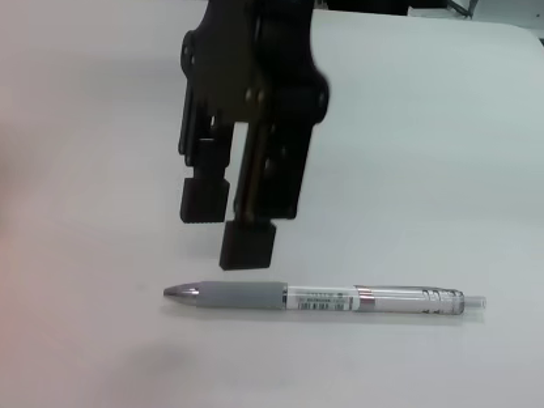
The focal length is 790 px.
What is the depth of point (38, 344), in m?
0.34
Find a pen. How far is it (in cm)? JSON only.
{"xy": [323, 298], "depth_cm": 37.9}
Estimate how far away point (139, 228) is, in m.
0.42
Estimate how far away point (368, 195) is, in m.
0.46
